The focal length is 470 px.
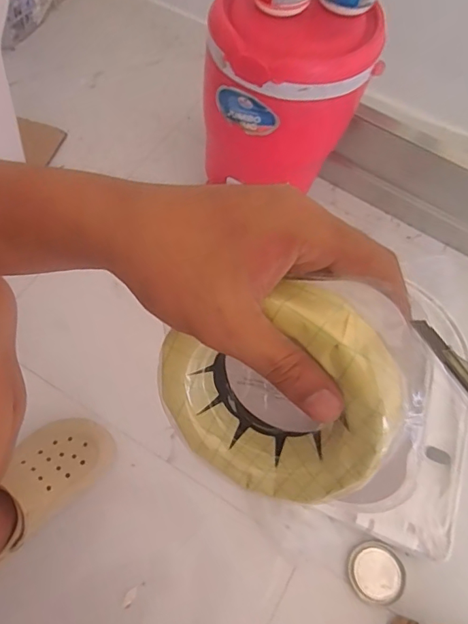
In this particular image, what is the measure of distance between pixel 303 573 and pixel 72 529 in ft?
1.903

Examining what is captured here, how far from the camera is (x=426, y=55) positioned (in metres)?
1.071

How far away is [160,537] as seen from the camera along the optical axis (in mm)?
1000

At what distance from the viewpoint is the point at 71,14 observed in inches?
44.61

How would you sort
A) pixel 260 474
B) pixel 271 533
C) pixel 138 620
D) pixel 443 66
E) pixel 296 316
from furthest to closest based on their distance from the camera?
pixel 443 66 → pixel 138 620 → pixel 271 533 → pixel 260 474 → pixel 296 316

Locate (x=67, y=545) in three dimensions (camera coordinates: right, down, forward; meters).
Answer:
(-0.368, 0.515, 0.985)

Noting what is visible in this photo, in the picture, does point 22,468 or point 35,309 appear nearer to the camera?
point 22,468

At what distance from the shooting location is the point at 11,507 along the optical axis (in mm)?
535

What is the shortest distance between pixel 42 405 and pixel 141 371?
0.553 ft

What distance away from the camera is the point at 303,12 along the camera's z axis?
2.094 feet

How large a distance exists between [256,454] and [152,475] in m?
0.788

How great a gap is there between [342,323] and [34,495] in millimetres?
509

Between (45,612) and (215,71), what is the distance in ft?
3.582

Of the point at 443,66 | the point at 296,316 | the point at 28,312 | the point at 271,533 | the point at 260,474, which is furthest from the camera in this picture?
the point at 443,66

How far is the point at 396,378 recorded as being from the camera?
22.6 centimetres

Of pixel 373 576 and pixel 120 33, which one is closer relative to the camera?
pixel 373 576

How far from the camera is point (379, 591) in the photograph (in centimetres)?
65.4

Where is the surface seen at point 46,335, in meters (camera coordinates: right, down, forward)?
(-0.330, 0.041, 0.789)

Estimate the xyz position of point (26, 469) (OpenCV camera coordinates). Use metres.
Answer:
(-0.276, 0.209, 0.589)

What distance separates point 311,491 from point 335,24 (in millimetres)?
606

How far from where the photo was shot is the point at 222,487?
68.8cm

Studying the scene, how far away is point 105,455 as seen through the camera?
0.621m
